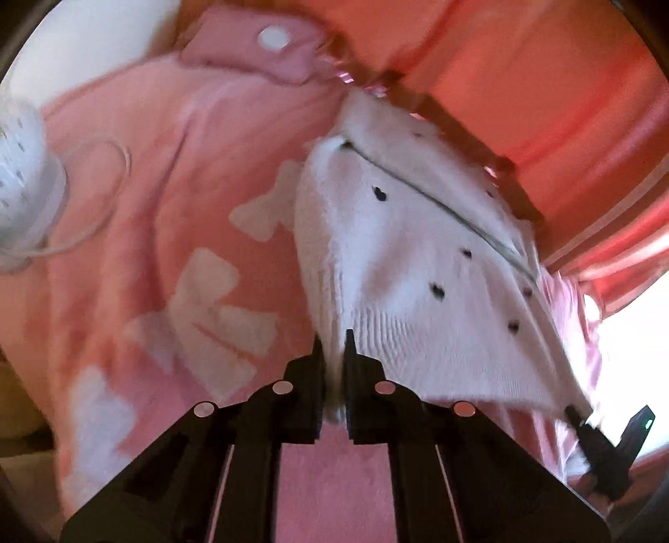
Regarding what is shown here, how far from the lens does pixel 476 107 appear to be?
14.73 inches

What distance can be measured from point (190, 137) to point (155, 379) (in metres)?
0.229

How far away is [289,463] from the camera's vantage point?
138 mm

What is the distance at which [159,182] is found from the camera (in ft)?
0.588

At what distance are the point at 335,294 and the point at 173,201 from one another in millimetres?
161

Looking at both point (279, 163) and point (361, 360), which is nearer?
point (361, 360)

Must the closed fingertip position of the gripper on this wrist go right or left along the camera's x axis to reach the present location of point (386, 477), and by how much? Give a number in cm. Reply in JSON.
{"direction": "right", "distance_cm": 4.4}

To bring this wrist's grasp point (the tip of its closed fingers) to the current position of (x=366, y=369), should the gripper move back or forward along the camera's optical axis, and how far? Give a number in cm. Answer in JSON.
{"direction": "back", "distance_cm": 4.0}

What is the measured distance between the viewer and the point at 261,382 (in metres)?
0.155

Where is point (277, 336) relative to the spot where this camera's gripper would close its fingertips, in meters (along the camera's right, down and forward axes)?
(-0.039, 0.010, 0.043)

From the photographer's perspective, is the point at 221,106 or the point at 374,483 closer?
the point at 374,483

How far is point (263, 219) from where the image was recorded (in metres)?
0.209

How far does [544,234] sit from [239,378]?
25.59 inches

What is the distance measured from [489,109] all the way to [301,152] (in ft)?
1.324

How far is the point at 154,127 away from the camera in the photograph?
0.195m

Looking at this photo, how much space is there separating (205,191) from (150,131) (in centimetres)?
11.6

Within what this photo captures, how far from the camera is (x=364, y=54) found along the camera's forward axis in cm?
34.4

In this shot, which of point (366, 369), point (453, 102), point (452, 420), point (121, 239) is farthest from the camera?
point (453, 102)

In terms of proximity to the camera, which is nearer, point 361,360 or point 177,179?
point 361,360

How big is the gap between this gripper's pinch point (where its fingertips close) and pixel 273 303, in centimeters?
6.9

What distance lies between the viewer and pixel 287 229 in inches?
8.46

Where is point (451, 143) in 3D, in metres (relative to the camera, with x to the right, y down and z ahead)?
(0.267, -0.289, 0.479)

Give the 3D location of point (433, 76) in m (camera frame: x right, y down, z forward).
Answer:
(0.190, -0.370, 0.350)

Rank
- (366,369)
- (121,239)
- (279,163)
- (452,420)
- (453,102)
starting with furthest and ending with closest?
(453,102)
(279,163)
(121,239)
(366,369)
(452,420)

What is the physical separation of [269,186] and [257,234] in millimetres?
57

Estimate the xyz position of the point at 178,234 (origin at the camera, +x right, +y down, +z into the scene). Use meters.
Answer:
(-0.119, -0.029, 0.172)

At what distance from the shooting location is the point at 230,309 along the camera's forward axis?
16.7 centimetres
